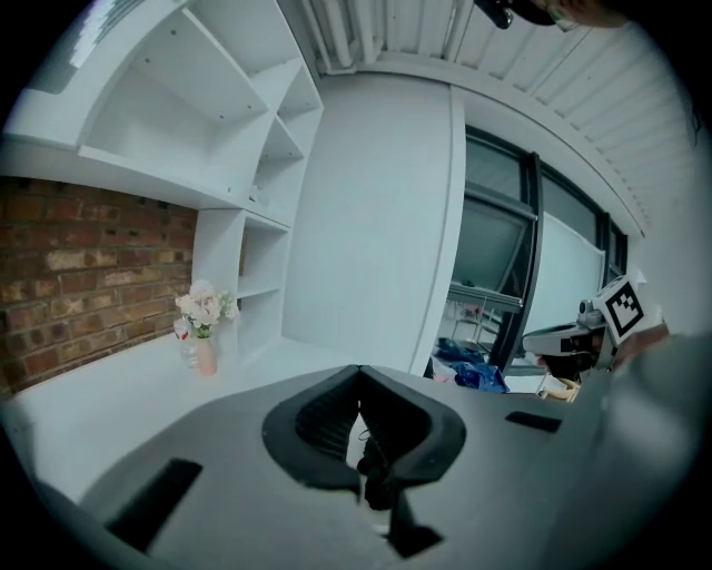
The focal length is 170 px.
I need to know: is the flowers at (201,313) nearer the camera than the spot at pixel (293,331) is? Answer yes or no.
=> Yes.
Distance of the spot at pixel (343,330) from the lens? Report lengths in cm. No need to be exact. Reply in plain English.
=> The spot at pixel (343,330) appears at a camera distance of 101 centimetres.
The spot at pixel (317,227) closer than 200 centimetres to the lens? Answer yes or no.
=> Yes.
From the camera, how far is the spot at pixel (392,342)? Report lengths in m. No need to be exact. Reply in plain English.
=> From the lens, the spot at pixel (392,342) is about 0.99 metres away.
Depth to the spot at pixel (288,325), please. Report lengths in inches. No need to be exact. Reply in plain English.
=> The estimated depth of the spot at pixel (288,325) from the camera is 42 inches.
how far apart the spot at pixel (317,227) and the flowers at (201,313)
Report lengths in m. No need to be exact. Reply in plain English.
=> The vector from the spot at pixel (317,227) to the flowers at (201,313) has a length of 0.79 metres.
